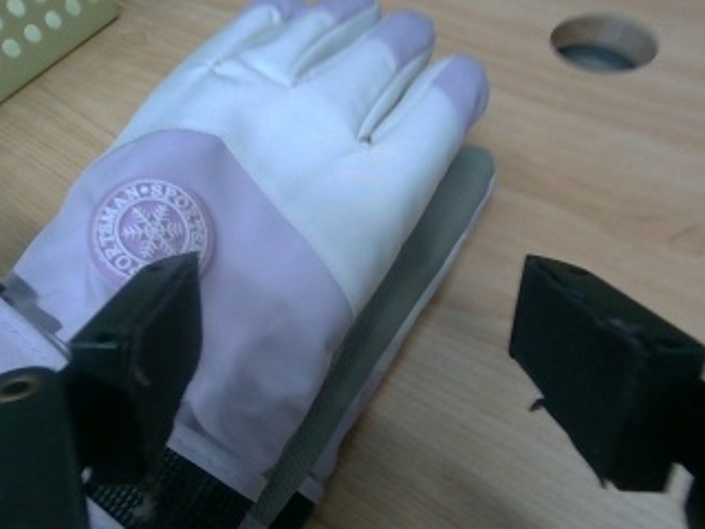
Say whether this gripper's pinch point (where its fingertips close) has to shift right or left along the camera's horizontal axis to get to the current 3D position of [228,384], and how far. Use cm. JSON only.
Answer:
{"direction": "left", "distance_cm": 2.4}

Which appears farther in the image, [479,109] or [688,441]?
[479,109]

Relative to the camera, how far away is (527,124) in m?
0.23

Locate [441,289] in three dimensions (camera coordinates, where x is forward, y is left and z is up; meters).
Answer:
(0.183, -0.033, -0.010)

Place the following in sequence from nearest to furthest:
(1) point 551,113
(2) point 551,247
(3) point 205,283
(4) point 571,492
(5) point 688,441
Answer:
(5) point 688,441 < (3) point 205,283 < (4) point 571,492 < (2) point 551,247 < (1) point 551,113

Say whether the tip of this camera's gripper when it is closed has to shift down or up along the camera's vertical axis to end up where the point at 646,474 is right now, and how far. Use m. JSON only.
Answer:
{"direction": "down", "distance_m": 0.025}

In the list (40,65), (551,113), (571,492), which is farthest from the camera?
(40,65)

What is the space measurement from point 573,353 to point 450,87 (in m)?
0.10

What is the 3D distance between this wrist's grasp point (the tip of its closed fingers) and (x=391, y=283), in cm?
6.8

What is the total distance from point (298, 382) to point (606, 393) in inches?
2.55

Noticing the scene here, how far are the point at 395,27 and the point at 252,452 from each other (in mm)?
142

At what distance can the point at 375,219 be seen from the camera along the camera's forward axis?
0.13 meters

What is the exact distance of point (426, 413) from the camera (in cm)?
15.9

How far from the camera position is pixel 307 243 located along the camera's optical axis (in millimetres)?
123

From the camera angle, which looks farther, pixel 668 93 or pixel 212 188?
pixel 668 93

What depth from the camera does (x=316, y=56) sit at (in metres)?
0.15

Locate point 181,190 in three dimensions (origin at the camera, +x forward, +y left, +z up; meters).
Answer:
(0.117, 0.043, 0.019)

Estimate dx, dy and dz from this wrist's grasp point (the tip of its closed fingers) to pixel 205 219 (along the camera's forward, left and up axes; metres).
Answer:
(0.006, 0.036, 0.018)

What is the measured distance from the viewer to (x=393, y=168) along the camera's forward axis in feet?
0.44

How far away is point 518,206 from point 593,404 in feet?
0.44

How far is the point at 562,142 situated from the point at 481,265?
78 millimetres

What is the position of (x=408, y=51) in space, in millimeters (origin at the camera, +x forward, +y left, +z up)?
(162, -18, 71)

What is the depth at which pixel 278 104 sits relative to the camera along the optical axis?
0.456ft

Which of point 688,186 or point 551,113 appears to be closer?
point 688,186

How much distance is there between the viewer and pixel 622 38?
0.860ft

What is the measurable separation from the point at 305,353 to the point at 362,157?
0.188 ft

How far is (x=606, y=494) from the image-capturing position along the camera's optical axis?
0.478 feet
